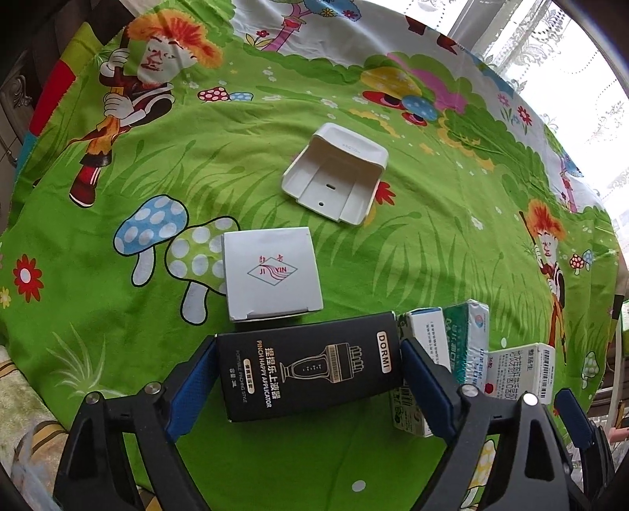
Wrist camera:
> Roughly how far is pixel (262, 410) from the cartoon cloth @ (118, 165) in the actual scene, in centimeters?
20.4 centimeters
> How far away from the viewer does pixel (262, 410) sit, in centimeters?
8.6 centimeters
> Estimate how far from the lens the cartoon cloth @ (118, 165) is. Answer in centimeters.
13.7 centimeters
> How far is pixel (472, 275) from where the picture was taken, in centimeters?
18.1 centimeters
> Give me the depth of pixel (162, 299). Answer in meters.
0.121 meters
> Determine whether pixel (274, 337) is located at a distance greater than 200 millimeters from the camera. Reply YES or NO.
NO
